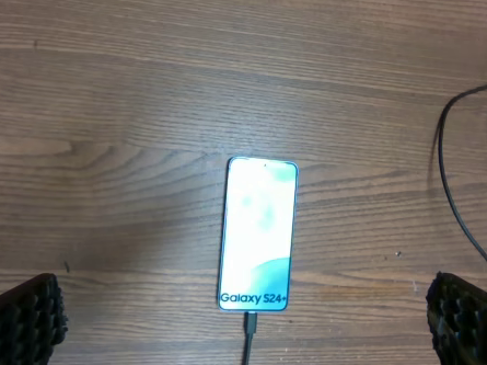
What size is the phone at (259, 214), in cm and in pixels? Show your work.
Physical span: about 15.7 cm
Endpoints: (252, 310), (264, 159)
Apparent span = sqrt((264 - 252)^2 + (310 - 159)^2) = 151 px
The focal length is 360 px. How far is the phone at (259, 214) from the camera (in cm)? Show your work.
Depth = focal length * physical span / apparent span = 360 * 15.7 / 151 = 37.4 cm
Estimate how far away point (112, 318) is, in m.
0.346
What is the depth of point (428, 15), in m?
0.439
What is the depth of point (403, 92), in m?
0.426
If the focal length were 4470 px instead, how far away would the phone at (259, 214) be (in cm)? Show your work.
Depth = focal length * physical span / apparent span = 4470 * 15.7 / 151 = 464.8 cm
